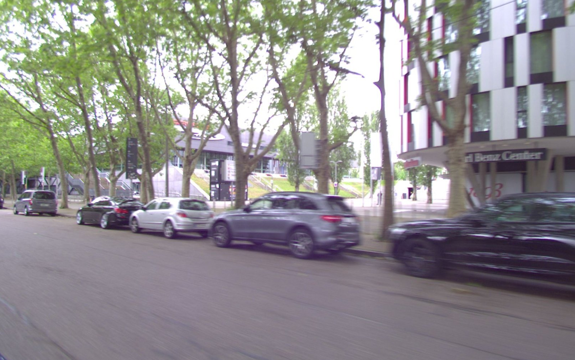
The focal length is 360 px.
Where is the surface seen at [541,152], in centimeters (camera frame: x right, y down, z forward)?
(1489, -155, 2132)

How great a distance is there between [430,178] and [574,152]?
28230 mm

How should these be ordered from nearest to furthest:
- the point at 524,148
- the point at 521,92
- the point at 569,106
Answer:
the point at 569,106 → the point at 521,92 → the point at 524,148

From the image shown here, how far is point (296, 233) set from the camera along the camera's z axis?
8758mm

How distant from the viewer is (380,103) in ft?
34.4

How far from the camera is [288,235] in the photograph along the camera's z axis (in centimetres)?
895

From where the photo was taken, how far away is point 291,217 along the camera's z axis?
29.3 ft

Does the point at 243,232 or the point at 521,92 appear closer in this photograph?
the point at 243,232

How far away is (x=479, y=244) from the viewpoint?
629 cm

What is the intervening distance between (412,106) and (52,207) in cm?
2710

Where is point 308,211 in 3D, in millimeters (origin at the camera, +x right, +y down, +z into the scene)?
(509, 746, 8687)

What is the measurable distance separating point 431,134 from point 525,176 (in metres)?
10.9

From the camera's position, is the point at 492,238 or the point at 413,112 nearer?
the point at 492,238

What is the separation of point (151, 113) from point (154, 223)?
79.1 feet

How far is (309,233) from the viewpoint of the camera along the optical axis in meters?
8.59

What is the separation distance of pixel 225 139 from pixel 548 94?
6310 cm

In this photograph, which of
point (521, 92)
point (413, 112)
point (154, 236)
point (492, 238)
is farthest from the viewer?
point (413, 112)

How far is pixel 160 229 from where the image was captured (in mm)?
12682

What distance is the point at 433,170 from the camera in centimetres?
5318

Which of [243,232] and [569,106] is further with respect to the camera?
[569,106]

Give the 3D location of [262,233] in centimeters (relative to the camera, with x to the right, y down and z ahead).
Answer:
(-66, 138, 943)

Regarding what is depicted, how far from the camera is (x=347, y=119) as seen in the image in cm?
2391

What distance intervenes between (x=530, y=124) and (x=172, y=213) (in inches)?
804
